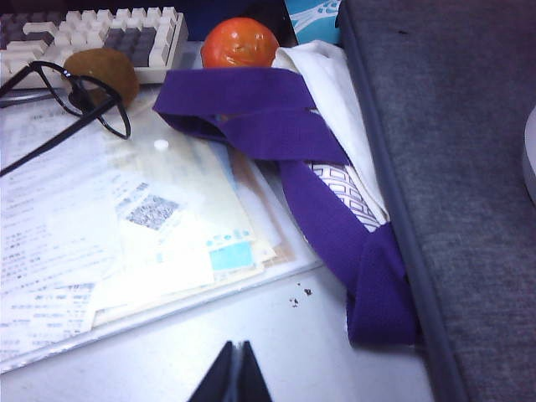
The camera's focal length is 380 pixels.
remaining gripper advance to the orange ball near (240, 43)? (in cm) Digits only.

32

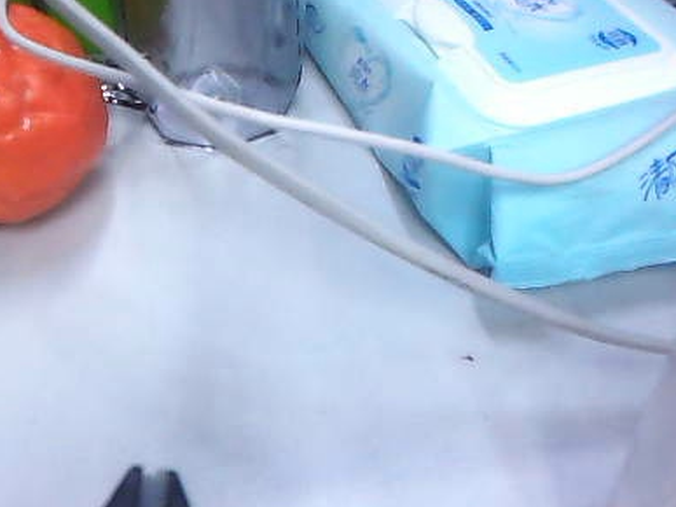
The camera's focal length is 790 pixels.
remaining gripper advance to the wipes pack near (530, 90)? (in cm) Digits only.

18

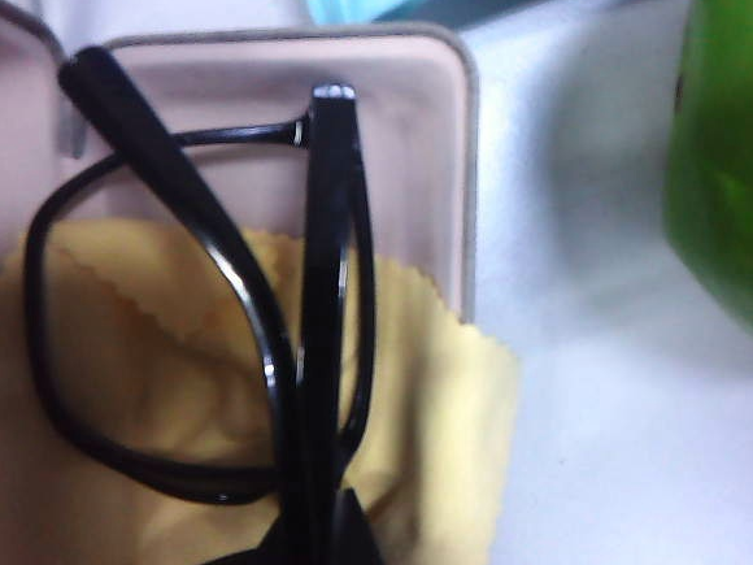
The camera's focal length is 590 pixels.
remaining gripper advance to the yellow cloth near (462, 417)? (in cm) Digits only.

2

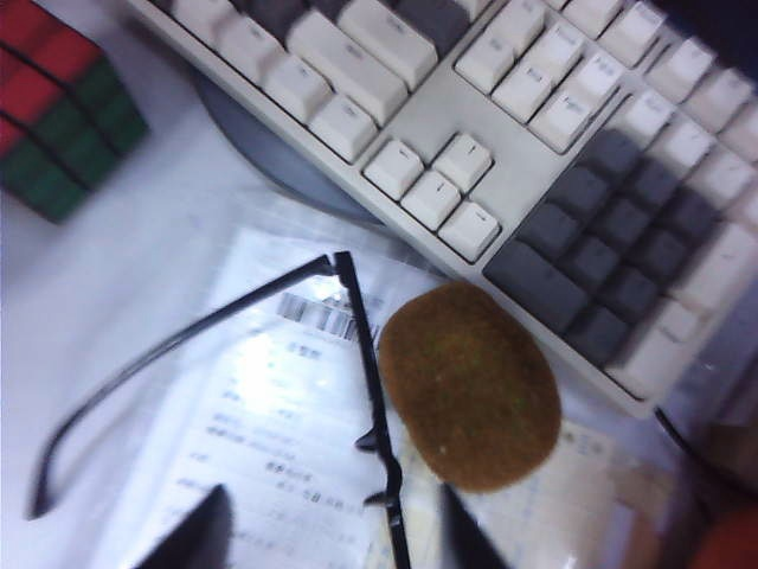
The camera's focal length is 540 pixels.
remaining gripper advance to the keyboard near (534, 142)? (in cm) Digits only.

15

